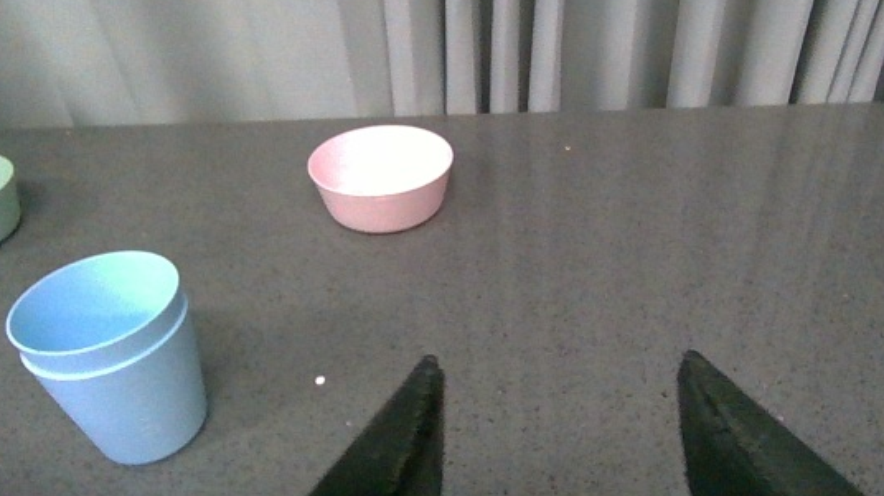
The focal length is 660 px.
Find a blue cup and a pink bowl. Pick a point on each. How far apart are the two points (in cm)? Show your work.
Blue cup: at (139, 381), depth ≈ 31.6 cm
Pink bowl: at (381, 175), depth ≈ 59.5 cm
Difference across the image ≈ 13.7 cm
Depth difference = 59.5 - 31.6 = 27.9 cm
Distance = sqrt(difference across the image^2 + depth difference^2) = sqrt(13.7^2 + 27.9^2) = 31.1 cm
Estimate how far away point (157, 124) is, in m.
0.709
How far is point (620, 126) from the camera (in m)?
0.703
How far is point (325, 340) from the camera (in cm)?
42.9
